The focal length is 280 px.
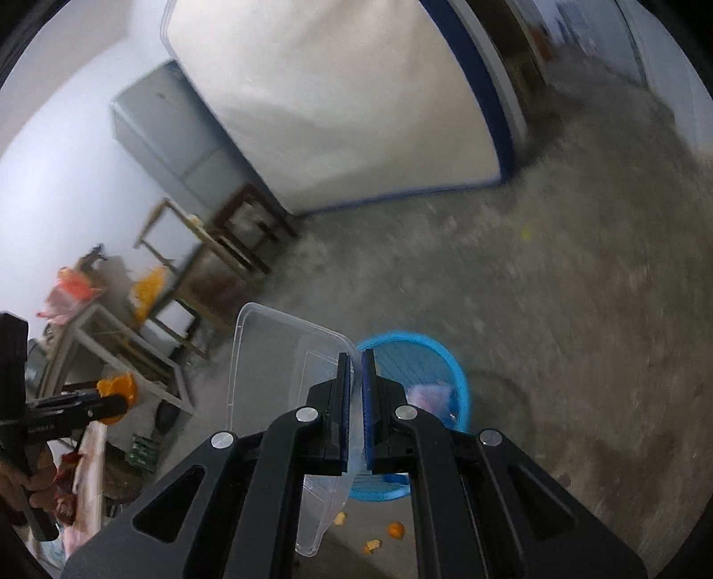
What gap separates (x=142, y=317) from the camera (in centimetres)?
157.0

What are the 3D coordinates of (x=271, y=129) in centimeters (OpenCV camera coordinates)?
(-42.5, -85.8, 119.7)

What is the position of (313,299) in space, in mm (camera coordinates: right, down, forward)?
(-150, 18, 1032)

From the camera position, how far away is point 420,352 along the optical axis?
0.386 meters

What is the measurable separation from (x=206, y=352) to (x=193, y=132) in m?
1.443

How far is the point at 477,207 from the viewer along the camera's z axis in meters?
0.805

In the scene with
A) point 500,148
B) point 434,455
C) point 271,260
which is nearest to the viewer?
point 434,455

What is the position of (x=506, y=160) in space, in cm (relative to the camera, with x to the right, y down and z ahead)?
(51.3, -45.1, 73.9)

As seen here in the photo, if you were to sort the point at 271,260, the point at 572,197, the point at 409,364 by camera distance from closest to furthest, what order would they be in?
1. the point at 409,364
2. the point at 572,197
3. the point at 271,260

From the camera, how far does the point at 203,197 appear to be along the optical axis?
1.555 m

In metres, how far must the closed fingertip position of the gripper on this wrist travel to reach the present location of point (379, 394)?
0.038

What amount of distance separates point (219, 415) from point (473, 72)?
1.503 meters

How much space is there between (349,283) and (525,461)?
0.906 m

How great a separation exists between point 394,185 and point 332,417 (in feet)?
3.752

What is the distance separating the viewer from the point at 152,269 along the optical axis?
183.4 cm

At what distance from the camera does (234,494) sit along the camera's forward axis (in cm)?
5.3

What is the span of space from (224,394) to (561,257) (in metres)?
1.245

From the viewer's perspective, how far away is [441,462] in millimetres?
56

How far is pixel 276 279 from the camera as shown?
1351 mm

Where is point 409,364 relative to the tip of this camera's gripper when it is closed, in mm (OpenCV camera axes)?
(88, 75, 289)

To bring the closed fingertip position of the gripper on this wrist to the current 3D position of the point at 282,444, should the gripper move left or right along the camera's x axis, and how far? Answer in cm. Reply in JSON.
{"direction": "left", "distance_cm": 2.0}

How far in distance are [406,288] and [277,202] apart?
134.1cm

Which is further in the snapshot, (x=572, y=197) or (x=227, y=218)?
(x=227, y=218)

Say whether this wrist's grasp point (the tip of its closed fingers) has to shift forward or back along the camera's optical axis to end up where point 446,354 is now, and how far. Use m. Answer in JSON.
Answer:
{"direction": "forward", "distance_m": 0.203}

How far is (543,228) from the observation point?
590 mm

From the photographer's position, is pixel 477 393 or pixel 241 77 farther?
pixel 241 77

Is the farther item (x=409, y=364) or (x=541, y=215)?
(x=541, y=215)
